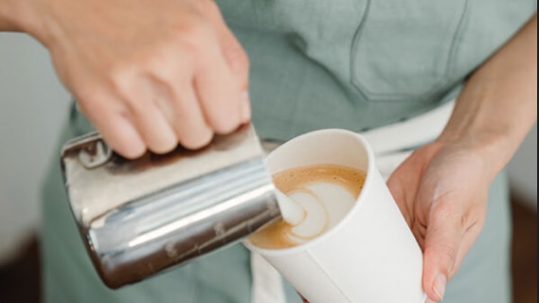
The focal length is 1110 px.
Estimate depth: the stainless steel milk pitcher. In centimeters, please. Answer in a sentence.
It's about 59.9cm away.

Figure out the length of the cup rim. In centimeters, please. Answer in a sentence.
My estimate is 8.1cm.

Report the depth value at the cup rim. In centimeters, please. Answer in a sentence.
Its depth is about 61.3cm.

